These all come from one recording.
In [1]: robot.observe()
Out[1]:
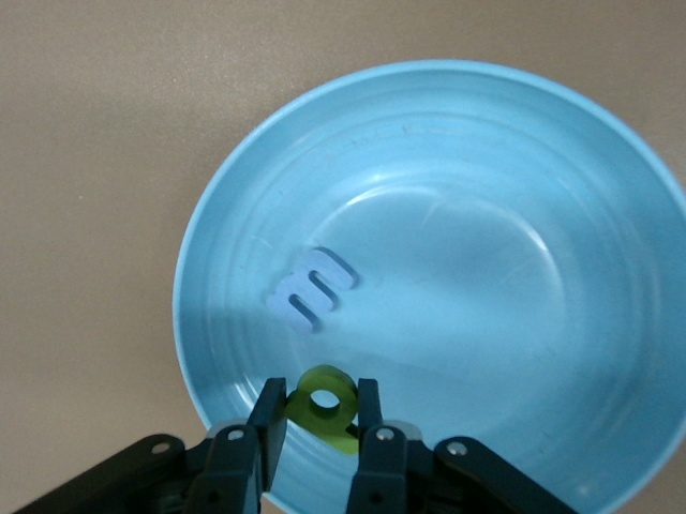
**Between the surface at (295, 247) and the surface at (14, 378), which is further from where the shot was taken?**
surface at (14, 378)

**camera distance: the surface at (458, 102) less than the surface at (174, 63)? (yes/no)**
Yes.

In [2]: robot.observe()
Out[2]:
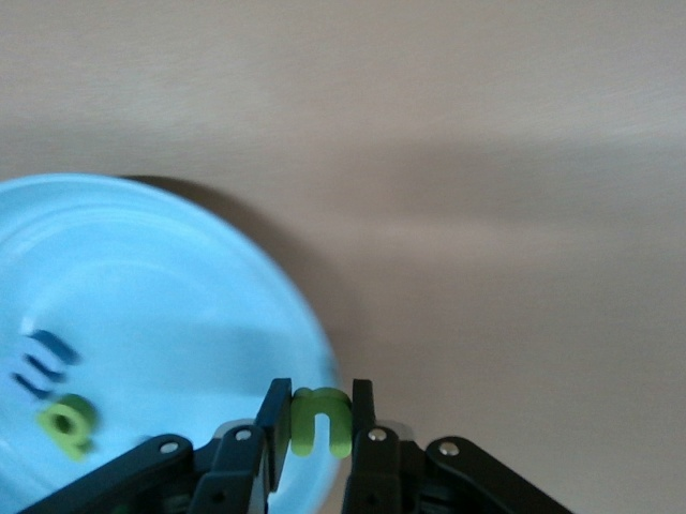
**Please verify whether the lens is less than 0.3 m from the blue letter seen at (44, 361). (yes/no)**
Yes.

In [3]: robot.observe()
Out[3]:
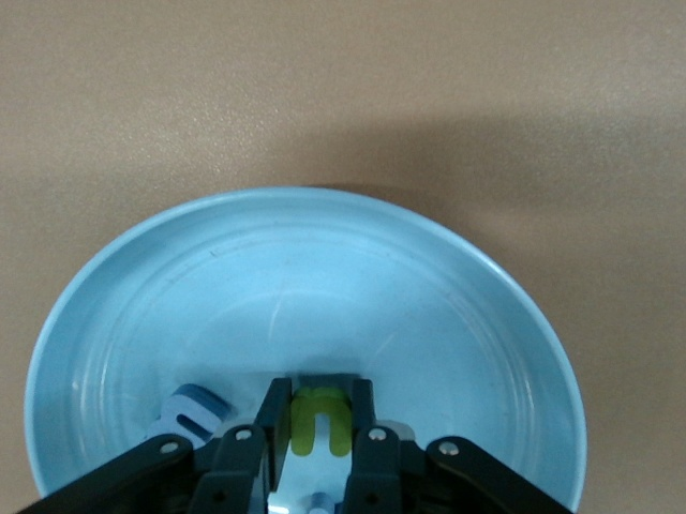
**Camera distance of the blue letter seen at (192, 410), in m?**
0.162

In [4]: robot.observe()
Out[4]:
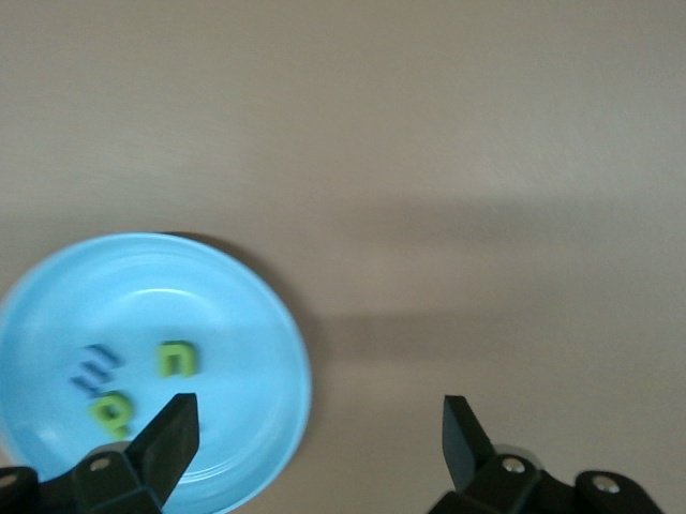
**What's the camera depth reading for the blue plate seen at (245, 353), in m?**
0.283

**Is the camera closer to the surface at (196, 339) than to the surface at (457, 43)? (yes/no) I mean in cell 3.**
No.

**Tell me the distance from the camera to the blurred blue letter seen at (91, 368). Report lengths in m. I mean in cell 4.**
0.274

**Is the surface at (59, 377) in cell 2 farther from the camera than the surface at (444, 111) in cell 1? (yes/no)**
Yes.

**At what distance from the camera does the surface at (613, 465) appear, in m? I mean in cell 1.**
0.162

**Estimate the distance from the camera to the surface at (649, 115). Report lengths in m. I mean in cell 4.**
0.283

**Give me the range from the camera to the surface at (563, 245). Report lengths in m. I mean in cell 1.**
0.162

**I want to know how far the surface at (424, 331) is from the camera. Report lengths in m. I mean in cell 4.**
0.296

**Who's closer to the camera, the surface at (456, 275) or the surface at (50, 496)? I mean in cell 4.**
surface at (50, 496)

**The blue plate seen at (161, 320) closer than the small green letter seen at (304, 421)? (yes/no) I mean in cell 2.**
No.

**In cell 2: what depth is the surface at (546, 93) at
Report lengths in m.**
0.162

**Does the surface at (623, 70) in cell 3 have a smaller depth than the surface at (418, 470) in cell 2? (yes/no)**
No.

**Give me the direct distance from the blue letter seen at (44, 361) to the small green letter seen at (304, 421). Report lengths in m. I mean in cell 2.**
0.132

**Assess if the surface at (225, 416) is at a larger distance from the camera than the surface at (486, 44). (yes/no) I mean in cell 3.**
Yes.

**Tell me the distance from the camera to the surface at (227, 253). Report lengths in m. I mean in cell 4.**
0.278

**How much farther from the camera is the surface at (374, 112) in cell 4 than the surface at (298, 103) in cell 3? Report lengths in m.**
0.127

